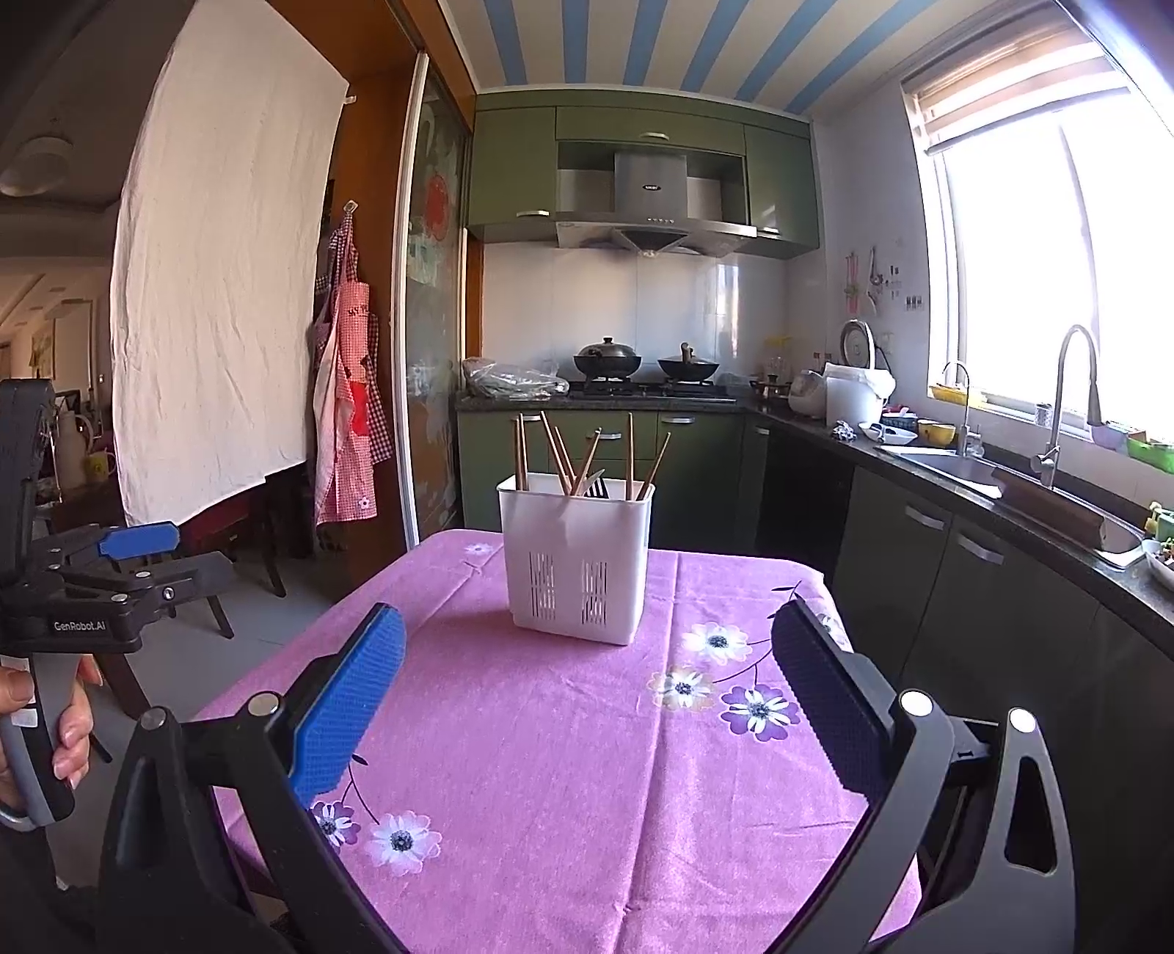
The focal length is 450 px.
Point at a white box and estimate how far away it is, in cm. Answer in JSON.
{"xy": [577, 555], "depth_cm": 41.9}
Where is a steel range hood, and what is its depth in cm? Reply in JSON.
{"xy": [650, 220], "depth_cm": 176.7}
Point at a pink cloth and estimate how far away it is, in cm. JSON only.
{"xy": [596, 809], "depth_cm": 25.0}
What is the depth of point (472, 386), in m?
1.95
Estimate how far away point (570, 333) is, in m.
2.32
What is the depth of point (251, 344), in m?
0.92
